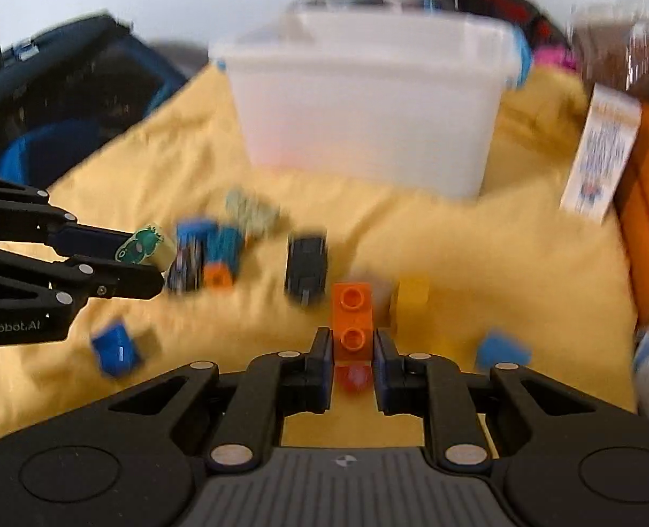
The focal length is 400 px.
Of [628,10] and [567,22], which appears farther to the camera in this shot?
[567,22]

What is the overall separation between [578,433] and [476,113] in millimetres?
262

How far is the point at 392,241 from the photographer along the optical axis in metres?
0.31

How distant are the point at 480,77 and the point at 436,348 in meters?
0.19

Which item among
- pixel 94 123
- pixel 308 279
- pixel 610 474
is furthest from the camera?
pixel 94 123

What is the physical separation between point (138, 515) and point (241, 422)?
1.09 inches

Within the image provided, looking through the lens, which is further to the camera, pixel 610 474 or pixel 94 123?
pixel 94 123

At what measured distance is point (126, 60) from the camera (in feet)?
2.38

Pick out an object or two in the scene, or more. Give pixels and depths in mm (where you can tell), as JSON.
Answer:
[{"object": "yellow block", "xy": [409, 303], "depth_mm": 234}, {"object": "black toy car", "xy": [307, 263], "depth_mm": 279}, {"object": "orange two-stud brick", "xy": [351, 322], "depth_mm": 128}, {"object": "dark bag", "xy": [52, 100]}, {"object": "white plastic bin", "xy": [366, 111], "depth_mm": 298}, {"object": "carton", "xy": [599, 153], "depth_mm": 273}]

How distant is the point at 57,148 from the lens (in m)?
0.63

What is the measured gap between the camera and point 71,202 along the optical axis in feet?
1.22

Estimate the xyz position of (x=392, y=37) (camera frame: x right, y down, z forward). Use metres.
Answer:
(0.068, -0.239, 0.370)

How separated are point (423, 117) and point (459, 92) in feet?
0.12

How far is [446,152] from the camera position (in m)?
0.30

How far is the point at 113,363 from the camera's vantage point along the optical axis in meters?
0.24

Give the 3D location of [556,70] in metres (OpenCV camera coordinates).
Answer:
(0.272, -0.230, 0.376)

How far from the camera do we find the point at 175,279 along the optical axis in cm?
28.5

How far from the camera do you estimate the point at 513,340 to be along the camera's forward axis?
0.22 m
